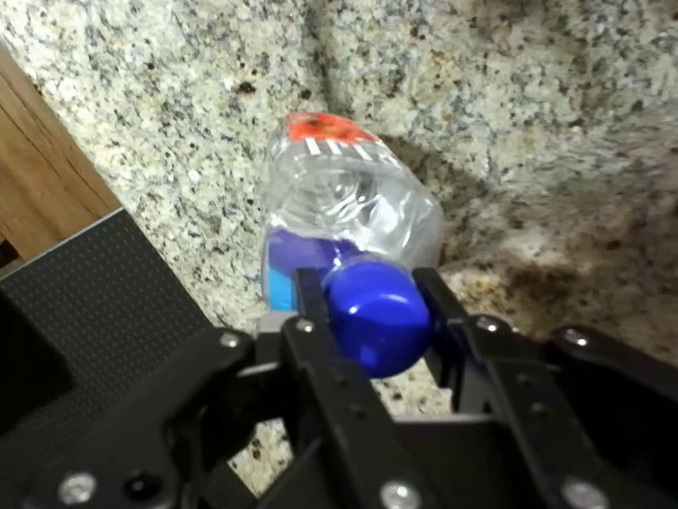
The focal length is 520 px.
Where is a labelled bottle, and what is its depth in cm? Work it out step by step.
Position in the image: (355, 220)
Edges: (264, 236), (439, 253)
Span in the image = √((439 - 264)² + (253 - 236)²) = 176 px
Real span ≈ 6.3 cm
Depth = focal length · real span / span in the image = 520 · 6.3 / 176 = 18.6 cm
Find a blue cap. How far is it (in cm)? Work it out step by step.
Position in the image: (381, 324)
Edges: (351, 263), (404, 369)
Span in the image = √((404 - 351)² + (369 - 263)²) = 119 px
Real span ≈ 3.3 cm
Depth = focal length · real span / span in the image = 520 · 3.3 / 119 = 14.4 cm
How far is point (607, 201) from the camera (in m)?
0.29
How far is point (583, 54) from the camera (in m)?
0.35
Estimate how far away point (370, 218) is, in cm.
17.5
